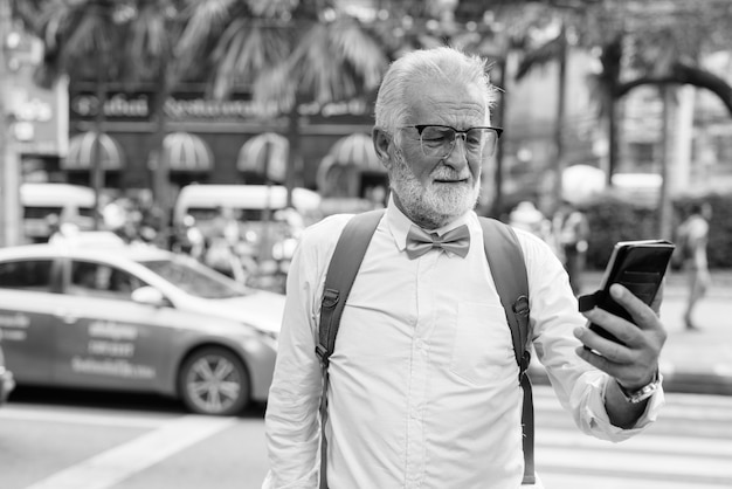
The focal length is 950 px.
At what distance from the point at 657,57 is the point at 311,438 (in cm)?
1773

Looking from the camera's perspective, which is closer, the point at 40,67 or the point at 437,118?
the point at 437,118

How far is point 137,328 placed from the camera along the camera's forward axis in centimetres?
814

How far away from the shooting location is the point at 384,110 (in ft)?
7.52

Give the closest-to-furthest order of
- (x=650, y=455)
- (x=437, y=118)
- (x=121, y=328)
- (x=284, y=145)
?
1. (x=437, y=118)
2. (x=650, y=455)
3. (x=121, y=328)
4. (x=284, y=145)

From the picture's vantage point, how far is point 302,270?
89.6 inches

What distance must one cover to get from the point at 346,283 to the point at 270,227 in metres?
14.1

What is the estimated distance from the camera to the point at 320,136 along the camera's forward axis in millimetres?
34719

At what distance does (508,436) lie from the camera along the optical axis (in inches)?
86.0

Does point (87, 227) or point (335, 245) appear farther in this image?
point (87, 227)

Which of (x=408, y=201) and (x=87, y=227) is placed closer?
(x=408, y=201)

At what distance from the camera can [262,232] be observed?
630 inches

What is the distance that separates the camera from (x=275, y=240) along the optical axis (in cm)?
1545

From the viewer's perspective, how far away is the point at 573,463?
660 cm

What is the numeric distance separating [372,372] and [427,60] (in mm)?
733

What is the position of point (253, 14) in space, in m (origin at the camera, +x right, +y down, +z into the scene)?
(-1.75, -3.56, 14.75)

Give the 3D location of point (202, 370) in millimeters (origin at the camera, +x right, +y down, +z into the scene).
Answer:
(-1370, 1056, 8008)

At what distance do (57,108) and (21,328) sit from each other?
58.2 feet

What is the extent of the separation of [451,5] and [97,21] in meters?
7.45

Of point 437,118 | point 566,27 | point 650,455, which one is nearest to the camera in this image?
point 437,118

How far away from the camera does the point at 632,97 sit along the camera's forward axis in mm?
39969

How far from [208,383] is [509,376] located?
20.1ft

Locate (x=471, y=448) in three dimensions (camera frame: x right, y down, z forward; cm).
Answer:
(23, 45, 211)
